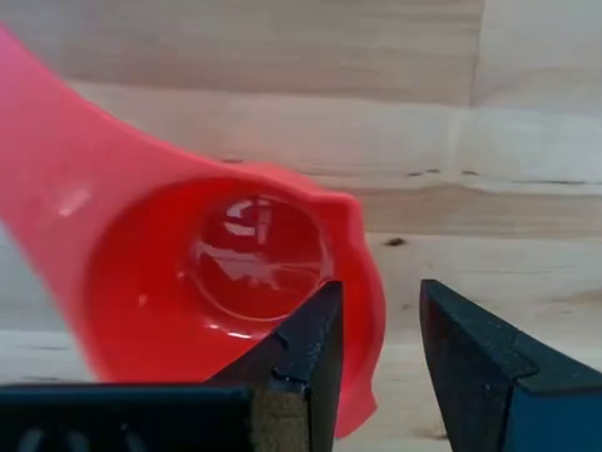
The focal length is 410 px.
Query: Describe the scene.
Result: A shiny red, hollow object with a rounded opening sits over a pale wooden surface with visible grain and a few dark knots. Two dark gripper jaws reach in from the bottom of the view, one of them in front of the red object's rim.
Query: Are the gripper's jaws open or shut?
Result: The gripper's jaws are open, with a gap between them.
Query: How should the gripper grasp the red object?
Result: Put one jaw on each side of its thin wall and close gently, so it doesn't bend or slip.
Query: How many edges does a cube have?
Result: A cube has 12 edges.
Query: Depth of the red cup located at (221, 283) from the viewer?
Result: Approximately 0.142 m.
